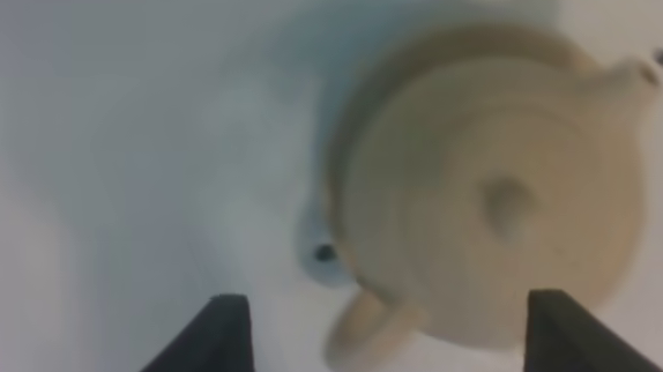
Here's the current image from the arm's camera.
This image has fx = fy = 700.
Question: how wide would u say the squat beige-tan clay teapot seen at (484, 181) is
Answer: Best guess: 10.3 centimetres.

Question: I want to know how far the handle seen at (371, 329) is from the squat beige-tan clay teapot seen at (484, 181).
Answer: I'd say 5.9 centimetres.

Question: From this vantage point, how far off is the squat beige-tan clay teapot seen at (484, 181)?
Answer: 19.7 centimetres or so.

